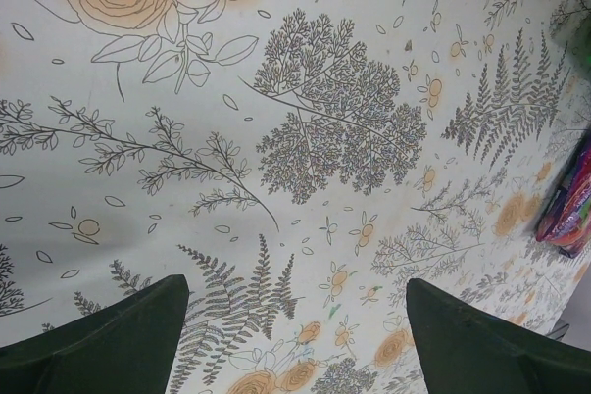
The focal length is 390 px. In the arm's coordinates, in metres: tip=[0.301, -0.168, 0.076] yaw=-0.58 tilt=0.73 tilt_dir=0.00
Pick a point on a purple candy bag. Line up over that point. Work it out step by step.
Purple candy bag: at (581, 191)
Where the gripper would land: (227, 230)
Error right in the image: about 0.374 m
Error up in the image: about -0.056 m (measured parallel to the ground, though from here the point appears above the landing spot)
Image right, in the arm's axes = (cos(yaw), sin(yaw)) = (cos(-0.58), sin(-0.58)) = (0.836, -0.548)
Image up, in the arm's axes = (-sin(yaw), cos(yaw)) = (0.548, 0.836)
Move = error right * image right + error up * image up = 0.374 * (0.836, -0.548) + (-0.056) * (0.548, 0.836) = (0.282, -0.252) m
New position = tip + move = (0.301, -0.168) + (0.282, -0.252) = (0.583, -0.420) m
Distance to move = sqrt(0.282^2 + (-0.252)^2) = 0.378 m
Lined up before moving (within 0.02 m)? 0.378 >= 0.02, so no
